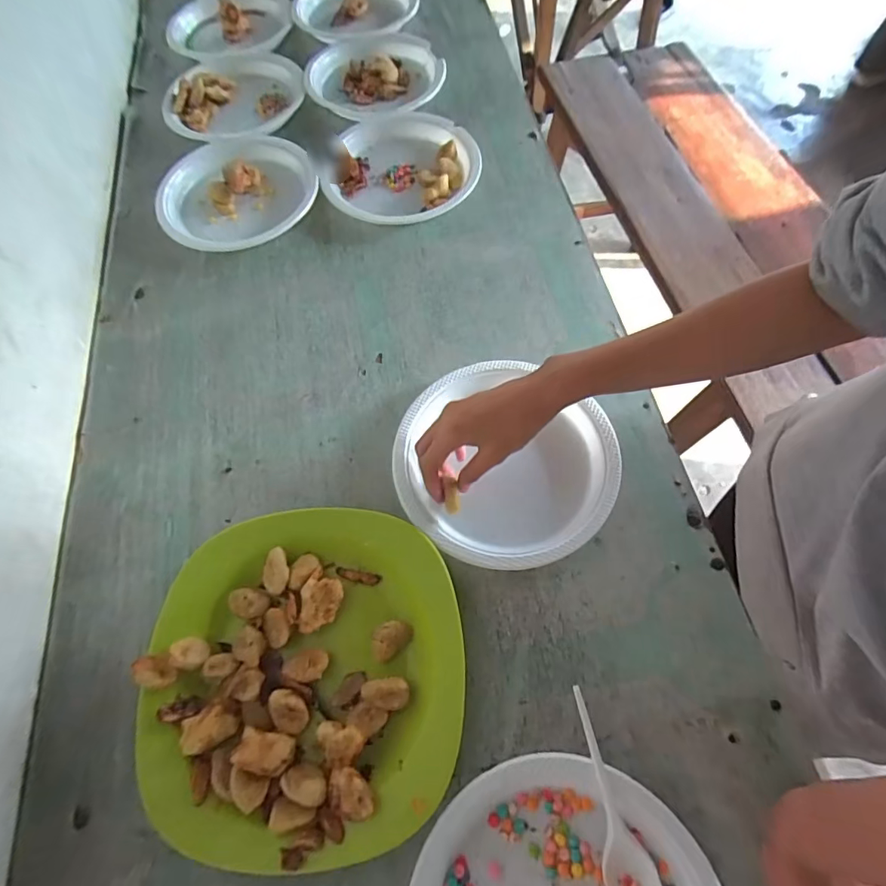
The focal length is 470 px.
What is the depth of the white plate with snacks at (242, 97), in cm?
69.5
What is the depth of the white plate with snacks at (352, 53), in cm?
71.3
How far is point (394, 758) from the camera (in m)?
0.366
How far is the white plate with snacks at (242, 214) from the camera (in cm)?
61.5
